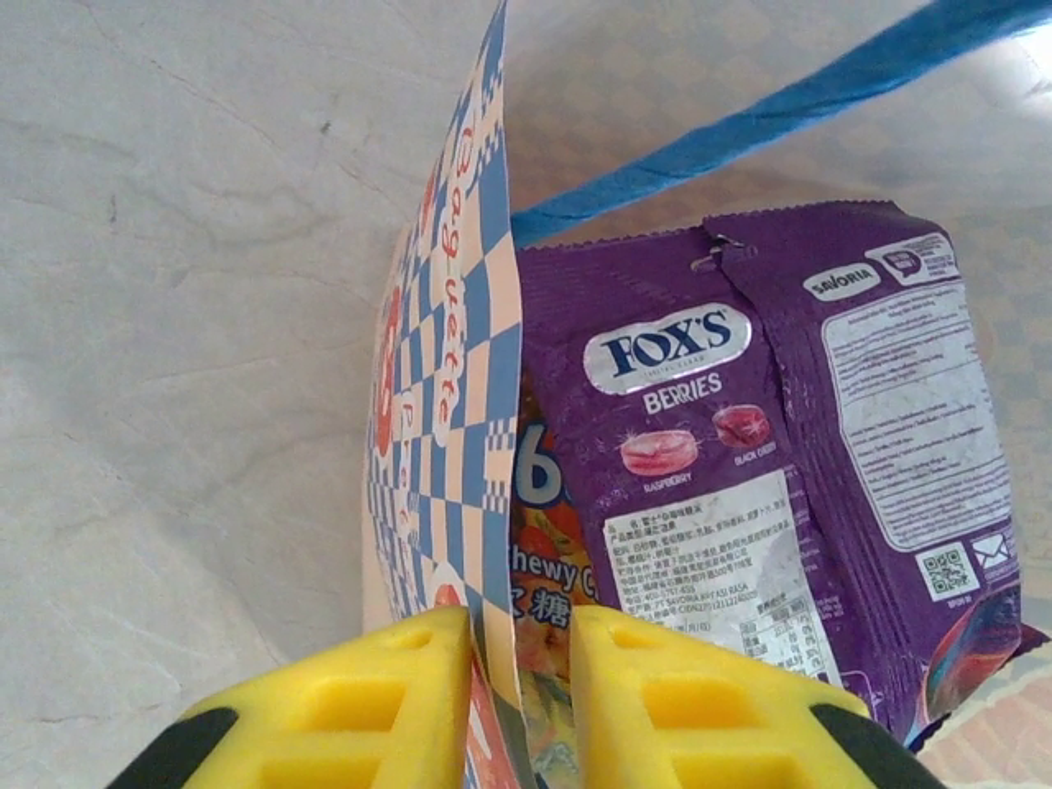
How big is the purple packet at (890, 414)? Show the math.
Real size ≈ 13.4 cm
Edges: (818, 206), (983, 680)
Size in pixels = √((983 - 818)² + (680 - 206)²) = 502 px
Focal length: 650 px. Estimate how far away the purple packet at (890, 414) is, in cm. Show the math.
Depth = focal length · real size / size in pixels = 650 · 13.4 / 502 = 17.4 cm
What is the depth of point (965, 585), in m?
0.16
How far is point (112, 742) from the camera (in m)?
0.29
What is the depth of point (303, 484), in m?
0.33
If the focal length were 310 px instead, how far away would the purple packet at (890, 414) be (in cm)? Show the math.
Depth = focal length · real size / size in pixels = 310 · 13.4 / 502 = 8.3 cm
